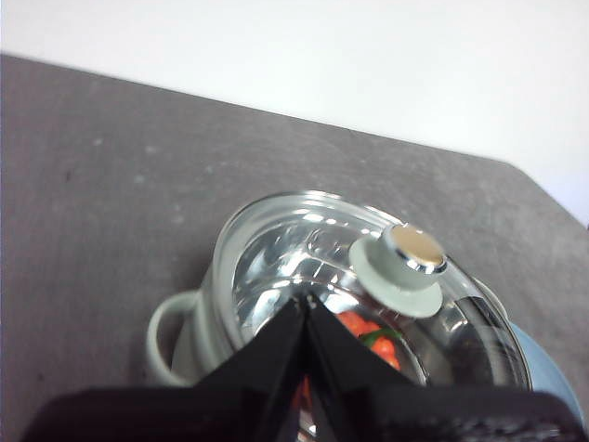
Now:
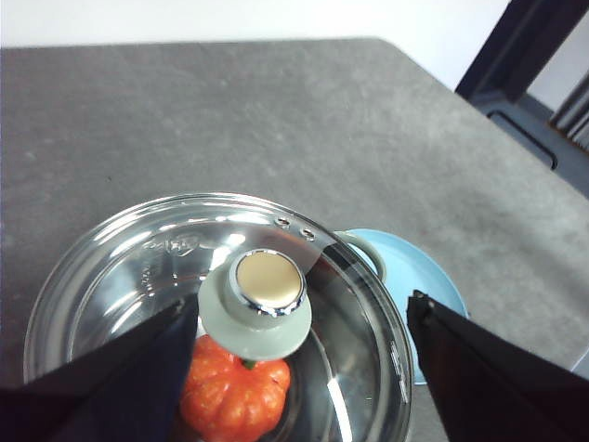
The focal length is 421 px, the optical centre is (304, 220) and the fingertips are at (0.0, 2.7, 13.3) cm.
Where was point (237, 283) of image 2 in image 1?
[391, 239]
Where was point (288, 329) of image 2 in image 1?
[420, 297]
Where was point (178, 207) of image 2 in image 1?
[326, 208]
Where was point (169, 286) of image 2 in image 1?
[306, 282]
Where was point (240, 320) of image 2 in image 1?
[385, 276]
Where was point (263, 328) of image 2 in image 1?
[401, 288]
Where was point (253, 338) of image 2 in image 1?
[392, 292]
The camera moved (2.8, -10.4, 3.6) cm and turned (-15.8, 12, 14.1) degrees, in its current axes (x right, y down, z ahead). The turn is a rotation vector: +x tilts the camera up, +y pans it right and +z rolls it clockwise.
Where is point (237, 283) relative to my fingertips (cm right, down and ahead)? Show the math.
Same point in image 1: (391, 239)
Lens distortion: small
Corrected for the turn = (391, 239) rotated by (15.8, -12, -14.1) degrees = (291, 111)
Shift in y = 111 - 283 = -172 px
Pixels from centre = 111 - 220 = -109 px
Depth = (focal length * move down - pixels from centre * move ahead) / shift = (421 * (-10.4) - (-109) * 3.6) / (-172) = (-4378.4 - (-392.4)) / (-172) = -3986 / (-172) = 23.2 cm
Right of the camera = (x - centre x) * depth / focal length = (237 - 304) * 23.2 / 421 = -3.7 cm
Down from the camera = (y - centre y) * depth / focal length = (283 - 220) * 23.2 / 421 = 3.5 cm
Offset = (right, down, depth) - fingertips = (-3.7, 3.5, 23.2) - (0.0, 2.7, 13.3) = (-3.7, 0.8, 9.9) cm
Between the fingers? no
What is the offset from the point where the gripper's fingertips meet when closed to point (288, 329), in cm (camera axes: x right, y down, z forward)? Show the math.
Same point in image 1: (420, 297)
Lens distortion: small
Corrected for the turn = (420, 297) rotated by (15.8, -12, -14.1) degrees = (330, 161)
Shift in y = 161 - 329 = -168 px
Pixels from centre = 161 - 220 = -59 px
Depth = (focal length * move down - pixels from centre * move ahead) / shift = (421 * (-10.4) - (-59) * 3.6) / (-168) = (-4378.4 - (-212.4)) / (-168) = -4166 / (-168) = 24.8 cm
Right of the camera = (x - centre x) * depth / focal length = (288 - 304) * 24.8 / 421 = -0.9 cm
Down from the camera = (y - centre y) * depth / focal length = (329 - 220) * 24.8 / 421 = 6.4 cm
Offset = (right, down, depth) - fingertips = (-0.9, 6.4, 24.8) - (0.0, 2.7, 13.3) = (-0.9, 3.7, 11.5) cm
Between the fingers? no
